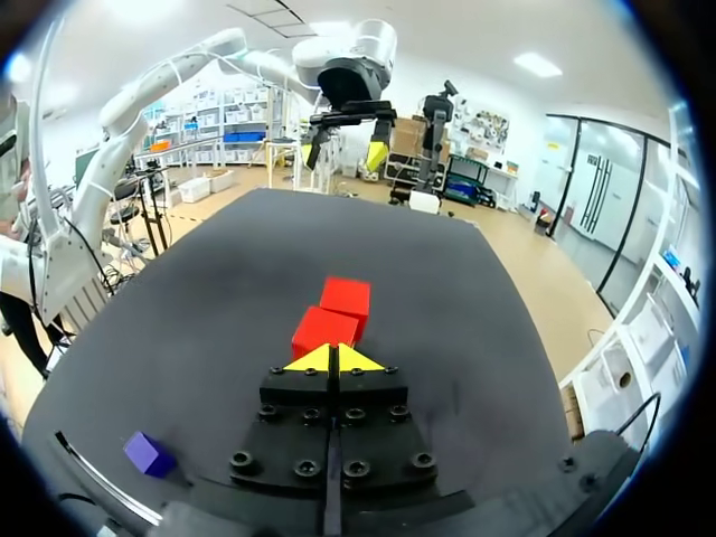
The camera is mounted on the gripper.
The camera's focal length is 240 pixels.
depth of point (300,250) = 41.0cm
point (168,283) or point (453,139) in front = point (168,283)
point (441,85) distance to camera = 305.3cm
